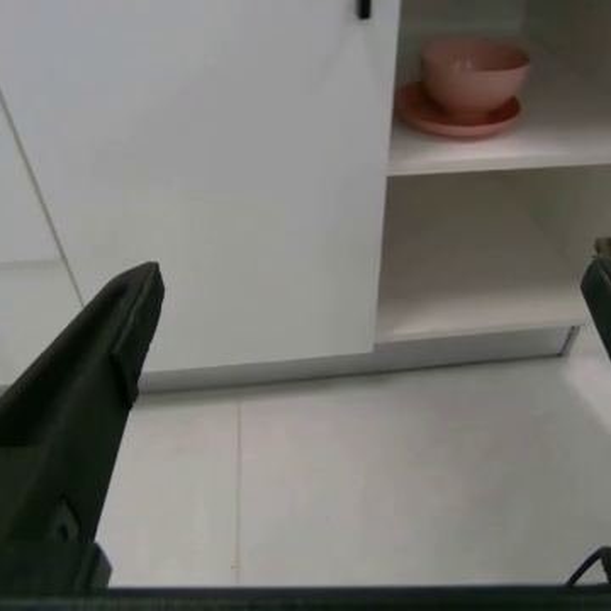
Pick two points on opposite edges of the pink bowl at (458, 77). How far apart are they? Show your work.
True size ~ 12.0 cm
Edge pixels: (422, 73), (520, 85)
Apparent size = sqrt((520 - 422)**2 + (85 - 73)**2) = 99 px
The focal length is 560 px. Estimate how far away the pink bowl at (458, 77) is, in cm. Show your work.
Distance = focal length * true size / apparent size = 560 * 12.0 / 99 = 67.9 cm
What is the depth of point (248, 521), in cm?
73.1
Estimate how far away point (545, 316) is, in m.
0.859
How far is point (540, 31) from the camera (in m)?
0.924
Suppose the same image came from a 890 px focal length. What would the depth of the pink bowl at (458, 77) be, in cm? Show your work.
Distance = focal length * true size / apparent size = 890 * 12.0 / 99 = 107.9 cm
